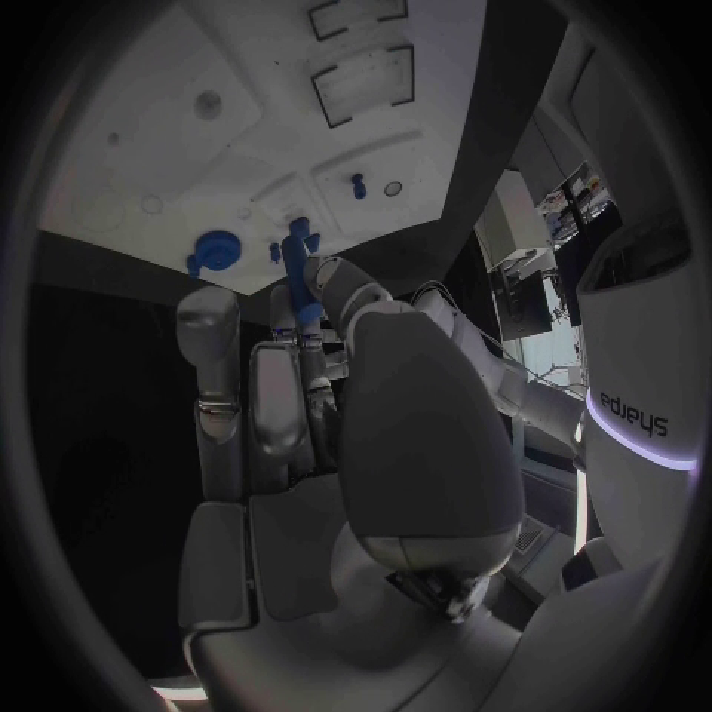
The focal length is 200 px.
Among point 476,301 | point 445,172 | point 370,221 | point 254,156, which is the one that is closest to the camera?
point 254,156

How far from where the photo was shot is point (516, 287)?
128.4 centimetres

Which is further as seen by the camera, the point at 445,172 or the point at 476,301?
the point at 476,301

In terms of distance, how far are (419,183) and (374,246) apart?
0.482 ft

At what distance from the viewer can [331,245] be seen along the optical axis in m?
0.30

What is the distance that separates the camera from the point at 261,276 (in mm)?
325

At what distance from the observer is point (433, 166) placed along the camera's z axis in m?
0.18

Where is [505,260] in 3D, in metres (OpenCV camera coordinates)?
(1.198, -0.592, 1.217)

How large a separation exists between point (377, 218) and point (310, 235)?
0.320ft

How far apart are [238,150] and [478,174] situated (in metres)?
0.29

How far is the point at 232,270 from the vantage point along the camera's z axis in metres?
0.28

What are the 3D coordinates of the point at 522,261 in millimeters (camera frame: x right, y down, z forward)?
(1490, -650, 1282)

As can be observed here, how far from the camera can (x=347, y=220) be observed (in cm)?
24.9

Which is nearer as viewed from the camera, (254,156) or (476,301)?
(254,156)

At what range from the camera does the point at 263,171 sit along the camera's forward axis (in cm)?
14.5

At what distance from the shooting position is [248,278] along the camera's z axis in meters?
0.31

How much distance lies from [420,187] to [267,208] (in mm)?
189

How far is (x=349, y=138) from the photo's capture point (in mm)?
140

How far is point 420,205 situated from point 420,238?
105mm

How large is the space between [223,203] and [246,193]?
0.03 metres

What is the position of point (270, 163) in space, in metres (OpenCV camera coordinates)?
(-0.073, -0.139, 0.141)

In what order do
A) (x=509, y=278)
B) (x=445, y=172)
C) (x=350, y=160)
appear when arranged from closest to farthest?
1. (x=350, y=160)
2. (x=445, y=172)
3. (x=509, y=278)
